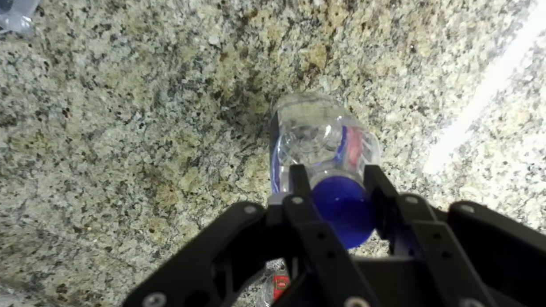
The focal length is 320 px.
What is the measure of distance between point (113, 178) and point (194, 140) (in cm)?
10.2

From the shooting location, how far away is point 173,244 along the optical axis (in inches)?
15.22

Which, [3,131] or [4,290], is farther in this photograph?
[3,131]

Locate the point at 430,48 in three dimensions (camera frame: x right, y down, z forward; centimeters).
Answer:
(15.7, -10.4, 32.0)

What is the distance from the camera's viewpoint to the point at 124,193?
0.365 metres

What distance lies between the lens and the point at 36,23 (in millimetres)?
310

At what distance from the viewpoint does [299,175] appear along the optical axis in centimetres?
15.6

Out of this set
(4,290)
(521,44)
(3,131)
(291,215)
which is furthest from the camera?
(3,131)

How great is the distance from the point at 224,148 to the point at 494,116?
0.291 meters

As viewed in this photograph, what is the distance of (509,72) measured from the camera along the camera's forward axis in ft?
1.077

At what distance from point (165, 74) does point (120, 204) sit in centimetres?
15.7

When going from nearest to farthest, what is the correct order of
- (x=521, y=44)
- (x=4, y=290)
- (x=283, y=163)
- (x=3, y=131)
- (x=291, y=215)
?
(x=291, y=215), (x=283, y=163), (x=4, y=290), (x=521, y=44), (x=3, y=131)

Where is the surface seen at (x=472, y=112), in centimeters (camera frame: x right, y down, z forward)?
(21.2, -4.4, 34.1)

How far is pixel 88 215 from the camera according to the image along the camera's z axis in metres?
0.373

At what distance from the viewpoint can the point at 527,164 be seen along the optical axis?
360mm

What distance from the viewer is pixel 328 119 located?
0.639 feet

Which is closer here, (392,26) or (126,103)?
(392,26)

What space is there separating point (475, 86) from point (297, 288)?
337 mm

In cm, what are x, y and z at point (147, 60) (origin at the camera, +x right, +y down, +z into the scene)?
(-12.3, -9.1, 32.2)

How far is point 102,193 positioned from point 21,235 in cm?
9.7

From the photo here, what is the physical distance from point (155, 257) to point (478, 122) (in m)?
0.398

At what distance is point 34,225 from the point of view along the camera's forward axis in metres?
0.375
